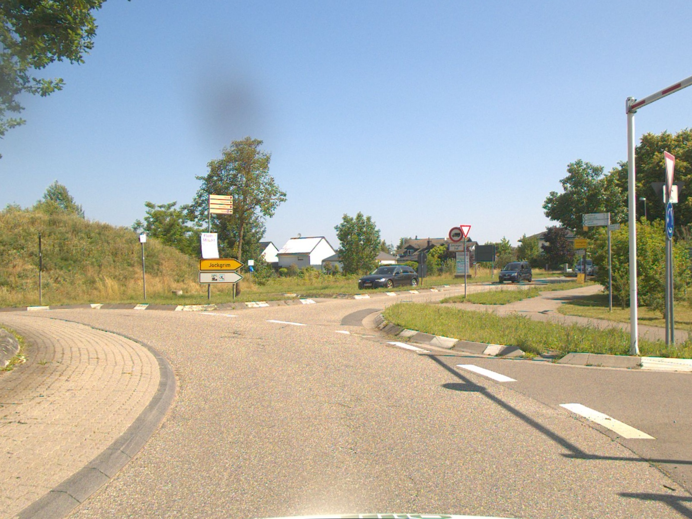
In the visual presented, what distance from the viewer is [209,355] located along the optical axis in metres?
11.3

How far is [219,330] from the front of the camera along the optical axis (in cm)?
1511

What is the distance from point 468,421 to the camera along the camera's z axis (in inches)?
263

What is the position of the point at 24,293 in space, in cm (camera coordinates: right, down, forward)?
(-1512, 150, 3310)

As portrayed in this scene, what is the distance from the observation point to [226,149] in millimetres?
25893

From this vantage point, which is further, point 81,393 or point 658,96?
point 658,96

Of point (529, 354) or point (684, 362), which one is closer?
point (684, 362)

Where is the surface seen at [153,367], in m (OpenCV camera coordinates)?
(-2.60, 1.39, 9.48)

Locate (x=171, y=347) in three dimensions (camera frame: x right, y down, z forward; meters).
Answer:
(-3.04, 1.46, 12.23)

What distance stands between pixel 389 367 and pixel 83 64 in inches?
217

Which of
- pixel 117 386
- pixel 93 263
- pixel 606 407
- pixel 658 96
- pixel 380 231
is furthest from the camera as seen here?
pixel 380 231

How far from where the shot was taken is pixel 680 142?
55.2 metres

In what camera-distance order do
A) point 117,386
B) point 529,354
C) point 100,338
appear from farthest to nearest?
point 100,338
point 529,354
point 117,386

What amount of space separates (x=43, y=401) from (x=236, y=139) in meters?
18.5

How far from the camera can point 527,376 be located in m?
9.46

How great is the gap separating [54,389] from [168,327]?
8045mm

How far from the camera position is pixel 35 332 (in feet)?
42.8

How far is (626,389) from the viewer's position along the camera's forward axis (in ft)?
27.3

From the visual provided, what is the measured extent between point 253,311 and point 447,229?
390 inches

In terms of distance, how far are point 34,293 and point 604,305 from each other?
2546cm

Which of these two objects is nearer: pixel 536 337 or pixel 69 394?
pixel 69 394

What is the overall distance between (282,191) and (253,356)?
47.5ft

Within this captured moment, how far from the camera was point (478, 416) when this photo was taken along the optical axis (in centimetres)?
683
